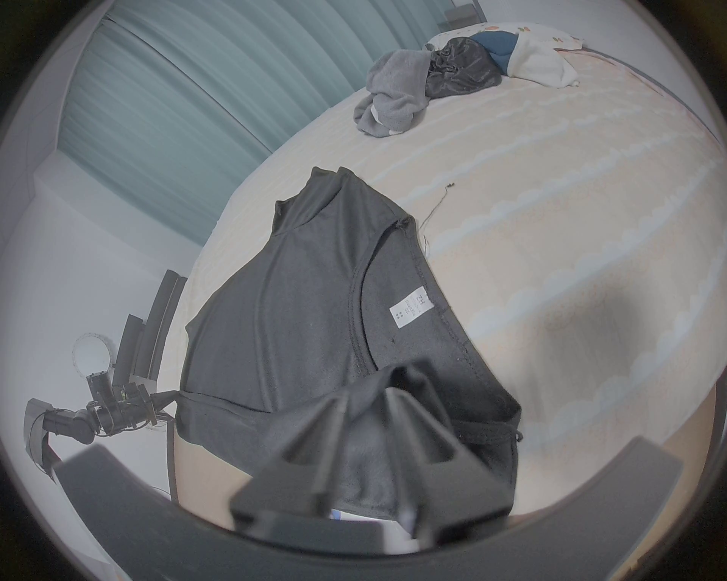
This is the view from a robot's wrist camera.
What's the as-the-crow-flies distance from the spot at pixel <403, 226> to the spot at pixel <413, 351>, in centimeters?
My estimate is 11.5 centimeters.
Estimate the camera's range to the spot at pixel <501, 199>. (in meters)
Roughly 0.141 meters from the viewpoint.
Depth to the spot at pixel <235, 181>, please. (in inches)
The spot at pixel <235, 181> sits about 55.6 inches away.
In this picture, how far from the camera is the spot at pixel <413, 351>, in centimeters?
13.3 centimeters from the camera.
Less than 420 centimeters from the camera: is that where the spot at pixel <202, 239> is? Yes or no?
yes
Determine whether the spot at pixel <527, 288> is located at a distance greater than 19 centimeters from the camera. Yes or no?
no
